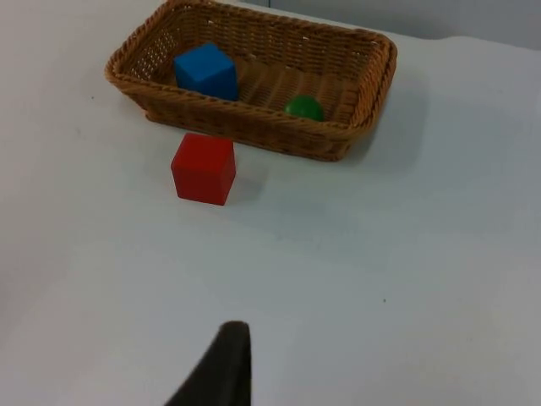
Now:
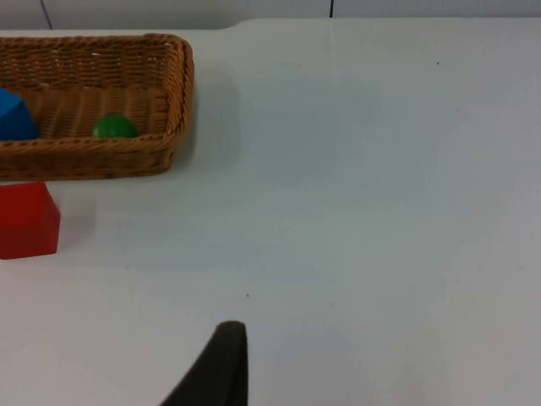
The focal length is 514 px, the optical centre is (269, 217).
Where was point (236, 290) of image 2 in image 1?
[374, 292]
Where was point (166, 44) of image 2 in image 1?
[373, 42]
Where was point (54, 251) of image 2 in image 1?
[222, 204]
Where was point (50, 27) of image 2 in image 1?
[270, 7]
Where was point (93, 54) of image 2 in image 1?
[303, 38]
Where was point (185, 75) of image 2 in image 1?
[385, 75]
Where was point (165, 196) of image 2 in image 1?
[330, 184]
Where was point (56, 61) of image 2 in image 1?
[269, 37]
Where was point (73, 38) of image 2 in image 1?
[290, 19]
